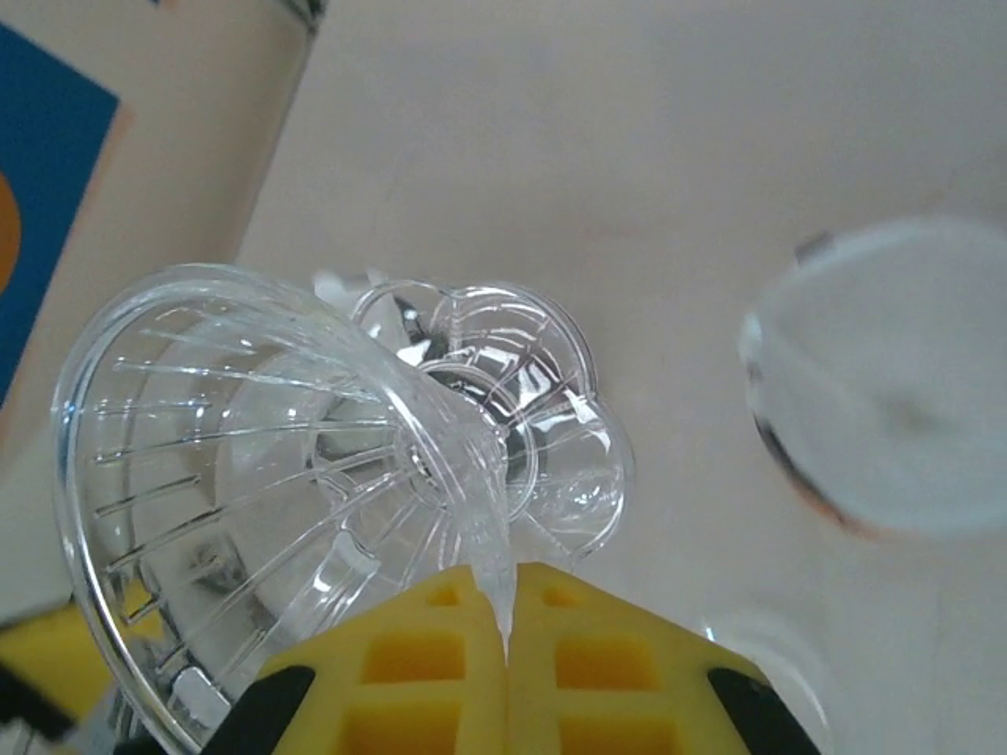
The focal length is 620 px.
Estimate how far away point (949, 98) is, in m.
0.382
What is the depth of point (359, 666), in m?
0.063
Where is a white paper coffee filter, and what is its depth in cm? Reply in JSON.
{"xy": [875, 346], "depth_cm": 20.9}
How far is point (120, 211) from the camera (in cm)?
64.1
